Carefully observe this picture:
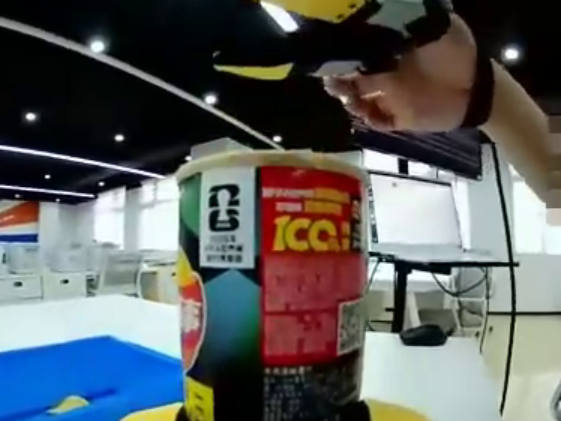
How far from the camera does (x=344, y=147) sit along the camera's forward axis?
515.4 cm

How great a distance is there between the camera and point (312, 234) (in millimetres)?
79

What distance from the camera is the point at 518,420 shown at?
43.83 inches

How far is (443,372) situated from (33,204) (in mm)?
7668

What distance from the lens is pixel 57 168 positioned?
497.8 cm

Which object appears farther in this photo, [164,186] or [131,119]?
[164,186]

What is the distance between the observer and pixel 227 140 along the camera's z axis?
15.727ft

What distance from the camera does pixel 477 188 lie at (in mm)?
4001

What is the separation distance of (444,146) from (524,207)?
413.7 cm

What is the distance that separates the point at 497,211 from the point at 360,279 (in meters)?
4.883

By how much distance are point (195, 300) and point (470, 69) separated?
235mm

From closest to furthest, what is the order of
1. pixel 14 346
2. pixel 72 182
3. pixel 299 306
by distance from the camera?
1. pixel 299 306
2. pixel 14 346
3. pixel 72 182

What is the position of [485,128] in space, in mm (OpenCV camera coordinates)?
(171, -75, 219)

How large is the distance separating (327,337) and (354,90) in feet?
0.706

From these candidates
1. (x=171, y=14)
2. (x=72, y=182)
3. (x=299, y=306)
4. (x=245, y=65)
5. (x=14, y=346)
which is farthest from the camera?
(x=72, y=182)

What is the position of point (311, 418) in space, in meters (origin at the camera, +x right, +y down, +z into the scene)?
(0.009, 0.055, 0.071)

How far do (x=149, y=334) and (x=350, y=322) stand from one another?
2.037 feet

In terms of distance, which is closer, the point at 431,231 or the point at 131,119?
the point at 431,231

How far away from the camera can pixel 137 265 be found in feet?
8.563

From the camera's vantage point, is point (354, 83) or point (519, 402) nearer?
point (354, 83)

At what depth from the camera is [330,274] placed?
0.260 feet

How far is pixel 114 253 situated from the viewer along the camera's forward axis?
2.424 metres

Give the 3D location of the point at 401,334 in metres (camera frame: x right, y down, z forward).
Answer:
(0.238, 0.235, 0.548)
